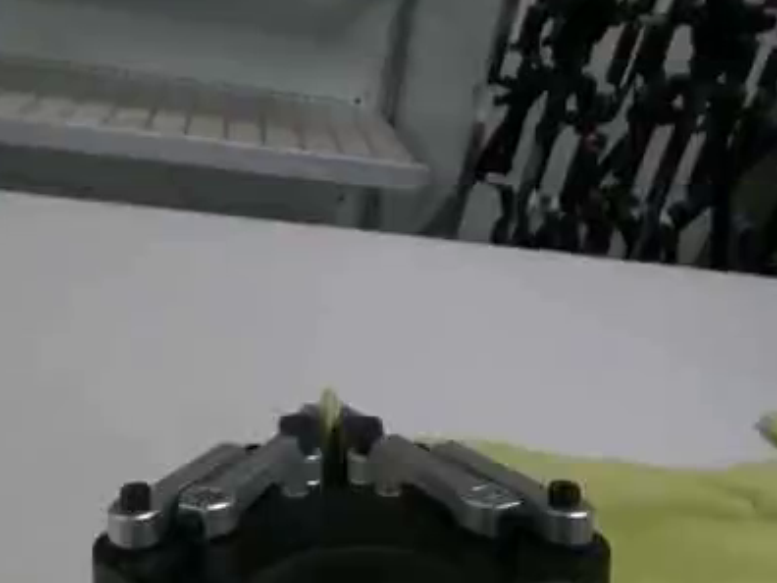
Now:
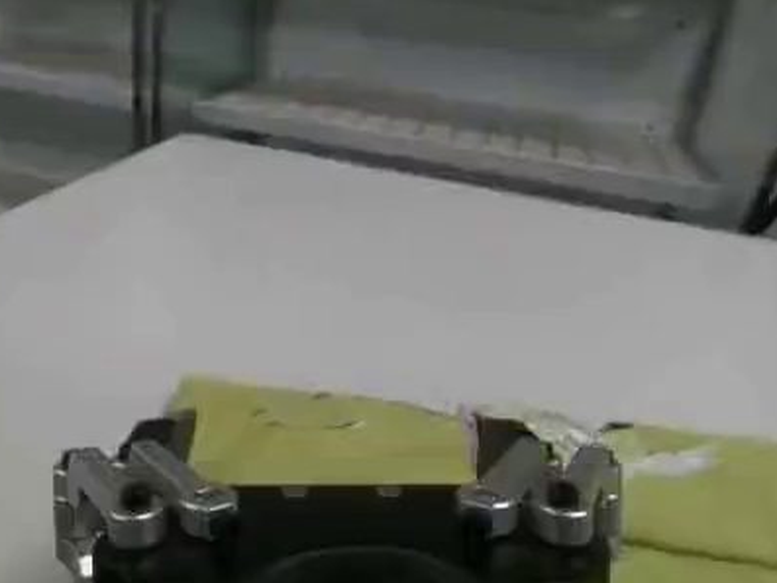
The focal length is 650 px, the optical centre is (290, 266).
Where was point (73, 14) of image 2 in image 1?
out of view
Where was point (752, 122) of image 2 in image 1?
[450, 98]
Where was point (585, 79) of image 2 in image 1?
[289, 50]
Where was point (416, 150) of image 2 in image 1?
[103, 142]
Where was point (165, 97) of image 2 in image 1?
out of view
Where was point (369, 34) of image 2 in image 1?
out of view
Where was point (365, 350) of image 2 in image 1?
out of view
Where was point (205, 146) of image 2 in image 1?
out of view
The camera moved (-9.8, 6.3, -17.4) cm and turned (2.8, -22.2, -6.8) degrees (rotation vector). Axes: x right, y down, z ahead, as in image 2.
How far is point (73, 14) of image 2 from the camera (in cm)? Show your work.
Same point in image 1: out of view, so can't triangulate
Estimated depth ≈ 159.8 cm
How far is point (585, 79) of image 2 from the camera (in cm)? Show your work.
Same point in image 1: (289, 50)
Lens distortion: small
Corrected for the turn = (289, 50) rotated by (-2.8, 22.2, 6.8) degrees = (578, 85)
Disparity in x = 578 − 585 = -7 px, too small to triangulate
Estimated depth ≈ 133.5 cm
